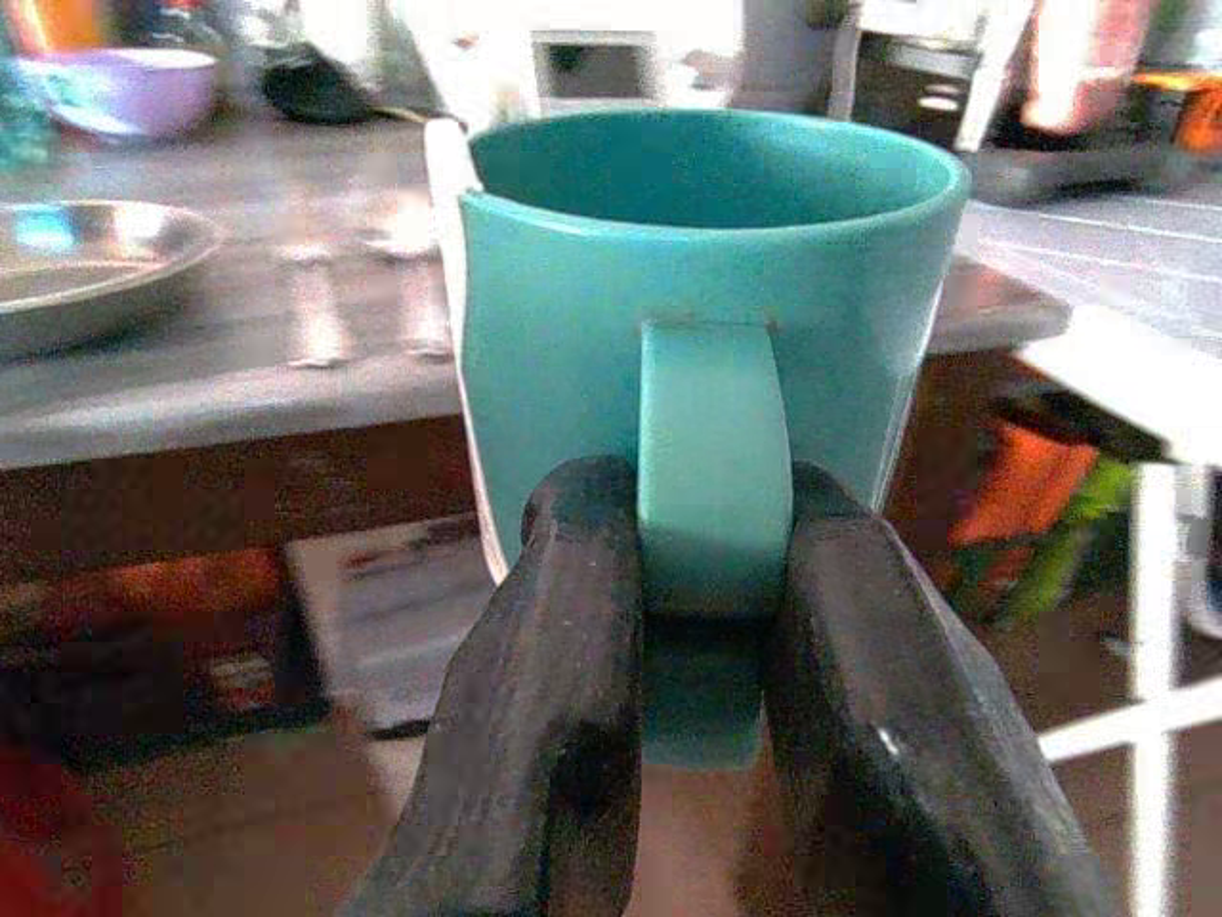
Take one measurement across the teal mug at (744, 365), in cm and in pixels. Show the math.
Real size ≈ 6.7 cm
Edges: (459, 365), (919, 365)
Size in the image = 919 - 459 = 460 px
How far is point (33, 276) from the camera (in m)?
0.369
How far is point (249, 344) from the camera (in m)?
0.338
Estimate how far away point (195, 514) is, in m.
0.316
